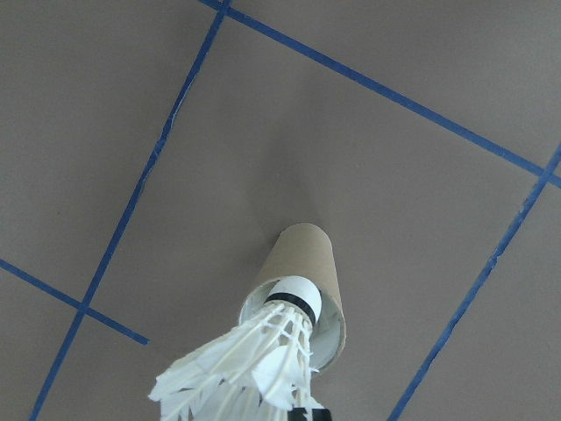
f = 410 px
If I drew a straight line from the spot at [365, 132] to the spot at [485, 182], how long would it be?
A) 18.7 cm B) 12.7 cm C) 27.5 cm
B) 12.7 cm
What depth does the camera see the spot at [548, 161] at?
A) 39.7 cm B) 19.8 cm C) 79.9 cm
A) 39.7 cm
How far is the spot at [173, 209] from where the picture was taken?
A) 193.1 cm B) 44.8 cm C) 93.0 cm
B) 44.8 cm
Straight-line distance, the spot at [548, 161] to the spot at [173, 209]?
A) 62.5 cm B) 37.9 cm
B) 37.9 cm
